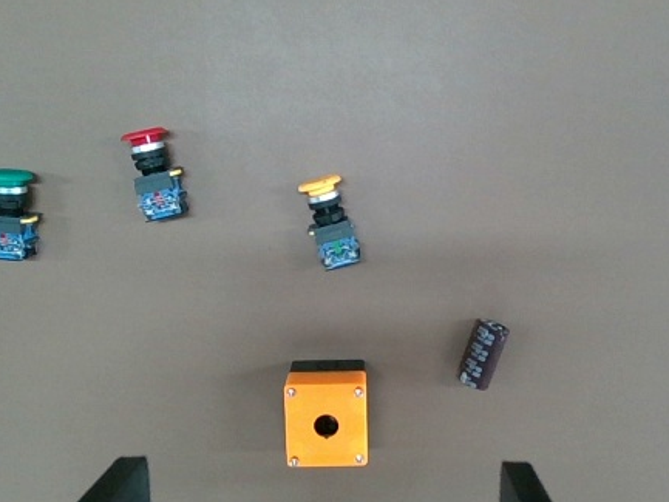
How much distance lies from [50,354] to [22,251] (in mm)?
108

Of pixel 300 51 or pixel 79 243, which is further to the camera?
pixel 79 243

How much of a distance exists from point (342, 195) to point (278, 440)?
0.253 meters

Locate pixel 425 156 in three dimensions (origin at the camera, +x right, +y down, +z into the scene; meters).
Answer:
(0.083, -0.086, 0.542)

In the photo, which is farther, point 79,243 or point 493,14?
point 79,243

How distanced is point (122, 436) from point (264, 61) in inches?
15.26

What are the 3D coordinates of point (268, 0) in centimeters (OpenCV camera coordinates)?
(-5.7, -21.7, 52.3)

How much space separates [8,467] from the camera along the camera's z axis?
61.1cm

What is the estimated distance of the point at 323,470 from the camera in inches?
23.69

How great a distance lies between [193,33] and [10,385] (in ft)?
1.246

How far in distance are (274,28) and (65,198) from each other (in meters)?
0.245

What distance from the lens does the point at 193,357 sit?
1.917ft

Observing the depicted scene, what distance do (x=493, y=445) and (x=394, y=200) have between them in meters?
0.268

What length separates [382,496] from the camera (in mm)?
605

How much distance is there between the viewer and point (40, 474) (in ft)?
2.005

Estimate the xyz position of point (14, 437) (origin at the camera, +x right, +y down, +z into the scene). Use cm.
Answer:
(-31.6, 18.5, 60.5)

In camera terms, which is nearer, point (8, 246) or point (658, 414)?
point (8, 246)

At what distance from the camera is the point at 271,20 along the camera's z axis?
1.725ft

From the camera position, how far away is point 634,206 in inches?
21.41

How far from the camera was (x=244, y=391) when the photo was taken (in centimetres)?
58.9

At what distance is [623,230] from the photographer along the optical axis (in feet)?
1.799
